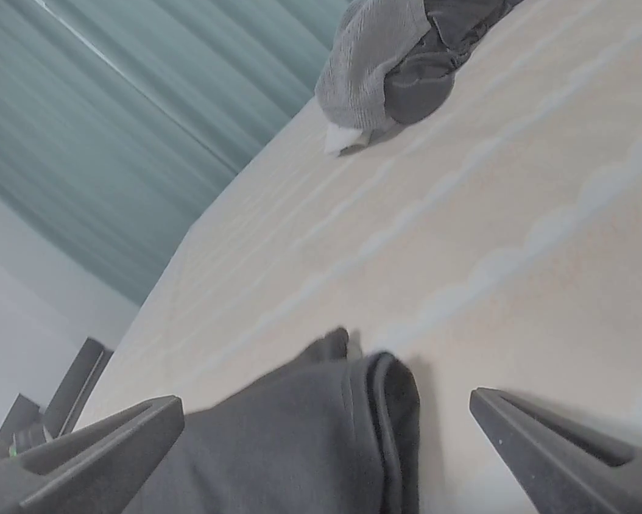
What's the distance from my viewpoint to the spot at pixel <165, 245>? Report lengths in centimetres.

201

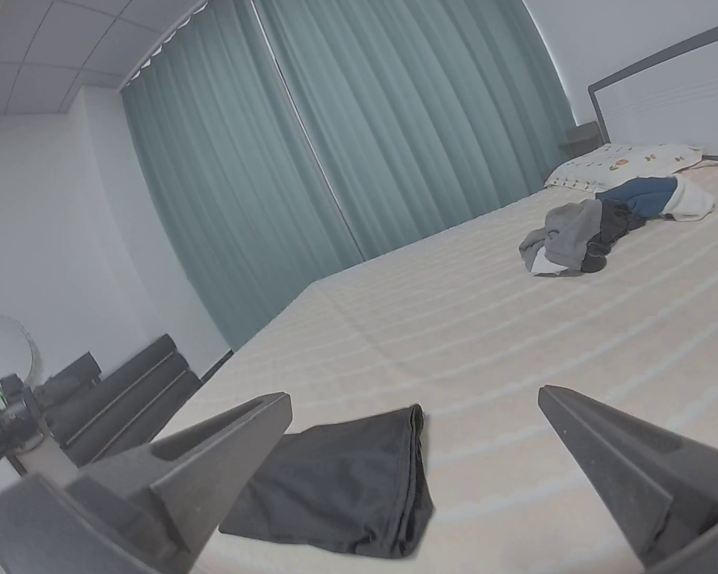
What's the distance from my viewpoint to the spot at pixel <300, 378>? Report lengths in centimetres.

65

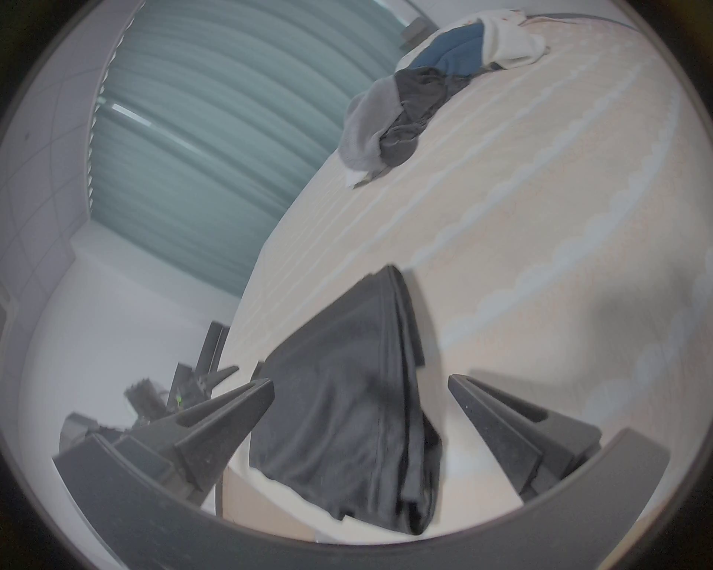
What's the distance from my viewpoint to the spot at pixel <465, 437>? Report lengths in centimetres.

8

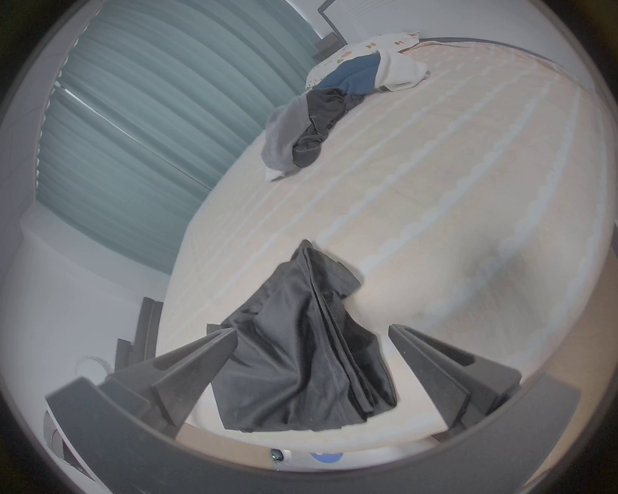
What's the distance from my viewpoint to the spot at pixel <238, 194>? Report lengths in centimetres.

60

